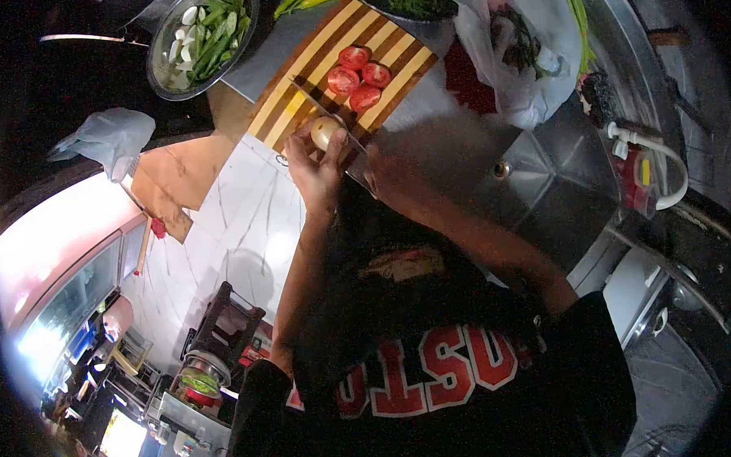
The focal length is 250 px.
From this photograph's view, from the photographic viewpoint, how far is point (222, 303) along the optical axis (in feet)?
4.358

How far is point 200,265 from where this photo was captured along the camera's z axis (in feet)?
4.439

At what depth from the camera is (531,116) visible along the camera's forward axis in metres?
0.321

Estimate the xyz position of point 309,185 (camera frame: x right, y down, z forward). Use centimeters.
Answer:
(-7.5, -5.8, 32.5)

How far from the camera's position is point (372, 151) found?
353mm

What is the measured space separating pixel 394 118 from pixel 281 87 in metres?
0.199

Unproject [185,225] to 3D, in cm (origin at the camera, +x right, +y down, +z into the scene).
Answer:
(-110.2, -1.7, 124.1)

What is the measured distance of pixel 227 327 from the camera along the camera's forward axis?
4.436ft

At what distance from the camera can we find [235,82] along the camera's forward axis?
1.125ft

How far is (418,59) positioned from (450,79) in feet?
0.234

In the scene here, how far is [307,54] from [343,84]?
9.0cm

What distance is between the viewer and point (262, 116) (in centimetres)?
36.5

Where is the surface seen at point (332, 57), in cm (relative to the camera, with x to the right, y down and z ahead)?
(-5.6, -27.4, 33.1)

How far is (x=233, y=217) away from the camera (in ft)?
4.145

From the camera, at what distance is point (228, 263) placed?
1.363 m
